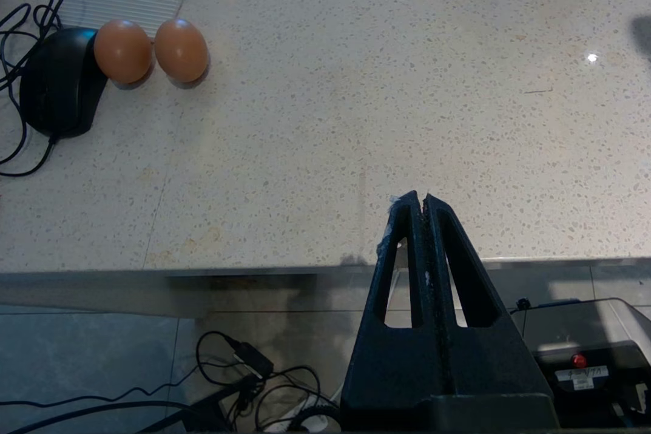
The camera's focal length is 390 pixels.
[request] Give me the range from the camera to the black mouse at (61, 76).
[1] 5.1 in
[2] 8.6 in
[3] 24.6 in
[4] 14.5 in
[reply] 4
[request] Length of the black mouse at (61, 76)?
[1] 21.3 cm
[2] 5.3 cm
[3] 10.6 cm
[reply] 3
